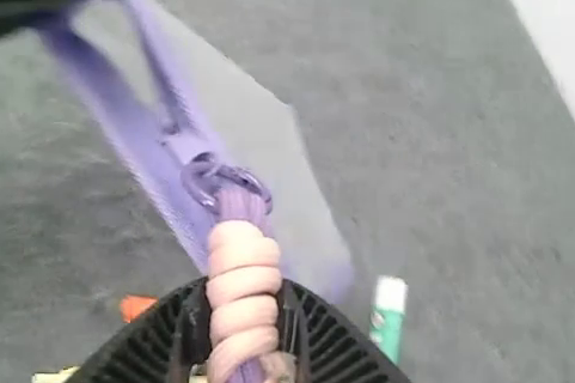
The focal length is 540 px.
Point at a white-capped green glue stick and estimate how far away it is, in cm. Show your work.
Pixel: (389, 306)
Opposite edges: (371, 317), (403, 321)
Apparent size = √((403 - 371)² + (321 - 317)²) = 32 px
Physical size ≈ 2.0 cm
Depth = focal length · physical size / apparent size = 540 · 2.0 / 32 = 33.8 cm
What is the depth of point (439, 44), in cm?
44.4
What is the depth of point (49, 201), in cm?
29.8
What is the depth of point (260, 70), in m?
0.37
